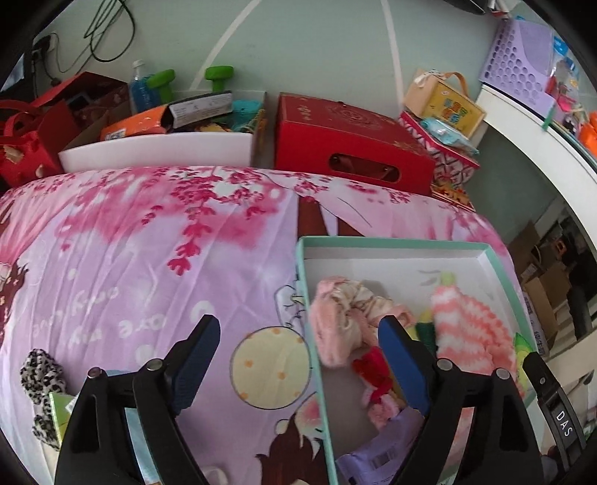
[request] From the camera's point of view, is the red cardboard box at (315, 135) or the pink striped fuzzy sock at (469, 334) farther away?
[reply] the red cardboard box
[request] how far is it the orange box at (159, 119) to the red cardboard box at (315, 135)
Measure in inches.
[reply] ~9.9 inches
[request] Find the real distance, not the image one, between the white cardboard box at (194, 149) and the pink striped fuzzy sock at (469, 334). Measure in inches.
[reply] ~15.4 inches
